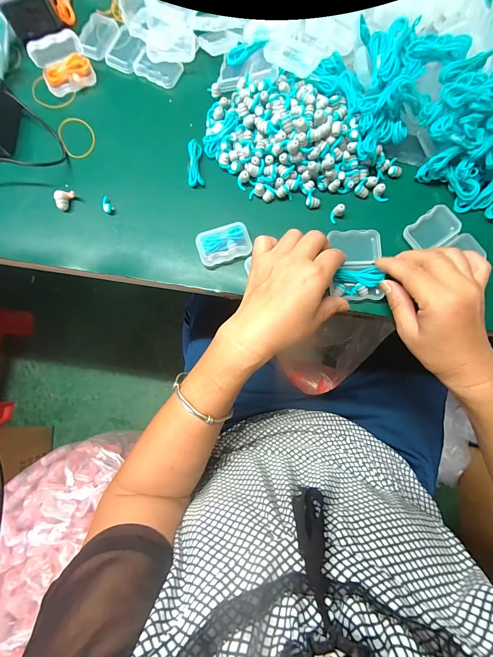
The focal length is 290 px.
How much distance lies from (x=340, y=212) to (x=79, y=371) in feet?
3.34

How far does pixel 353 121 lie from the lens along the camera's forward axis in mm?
305

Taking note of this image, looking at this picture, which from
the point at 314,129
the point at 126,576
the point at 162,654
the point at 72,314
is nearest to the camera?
the point at 162,654

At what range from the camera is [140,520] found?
0.796ft

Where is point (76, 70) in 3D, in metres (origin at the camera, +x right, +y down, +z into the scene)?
(-0.196, -0.299, 0.336)

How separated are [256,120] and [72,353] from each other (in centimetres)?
98.4

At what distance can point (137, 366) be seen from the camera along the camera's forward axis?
3.375 ft

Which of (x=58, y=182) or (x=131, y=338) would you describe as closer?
(x=58, y=182)

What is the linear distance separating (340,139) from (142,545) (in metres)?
0.41

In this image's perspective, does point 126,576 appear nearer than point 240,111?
Yes

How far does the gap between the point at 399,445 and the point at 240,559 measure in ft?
0.98

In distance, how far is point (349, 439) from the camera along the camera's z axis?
0.35 metres

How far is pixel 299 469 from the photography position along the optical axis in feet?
0.98

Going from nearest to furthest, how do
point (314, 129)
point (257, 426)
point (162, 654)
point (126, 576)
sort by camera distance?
point (162, 654)
point (126, 576)
point (314, 129)
point (257, 426)

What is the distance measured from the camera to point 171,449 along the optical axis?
0.26 m

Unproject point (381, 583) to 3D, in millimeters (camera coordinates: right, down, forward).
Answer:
(90, 171, 195)

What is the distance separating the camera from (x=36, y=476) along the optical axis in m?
0.60

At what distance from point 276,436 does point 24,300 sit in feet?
3.39

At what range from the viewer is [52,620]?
18.5cm

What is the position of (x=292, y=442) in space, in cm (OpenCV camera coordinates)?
(5.4, 13.4, 34.0)

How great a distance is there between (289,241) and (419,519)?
0.891 feet

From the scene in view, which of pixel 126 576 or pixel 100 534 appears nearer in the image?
pixel 126 576

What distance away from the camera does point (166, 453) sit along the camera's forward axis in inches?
10.10
